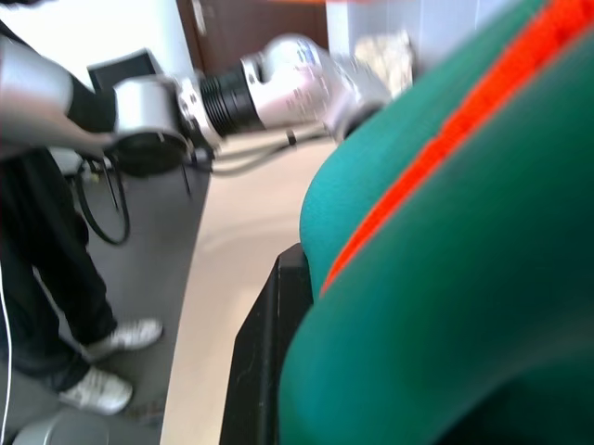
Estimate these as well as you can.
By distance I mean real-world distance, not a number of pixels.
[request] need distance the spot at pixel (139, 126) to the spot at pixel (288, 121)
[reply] Roughly 119mm
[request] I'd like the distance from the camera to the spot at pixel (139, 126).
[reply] Roughly 287mm
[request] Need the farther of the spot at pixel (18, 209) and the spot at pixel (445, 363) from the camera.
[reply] The spot at pixel (18, 209)
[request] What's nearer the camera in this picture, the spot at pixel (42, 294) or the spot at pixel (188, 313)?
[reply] The spot at pixel (188, 313)
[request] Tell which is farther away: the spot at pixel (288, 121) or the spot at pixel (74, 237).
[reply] The spot at pixel (74, 237)
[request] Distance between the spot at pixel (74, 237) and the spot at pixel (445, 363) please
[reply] Roughly 1009mm
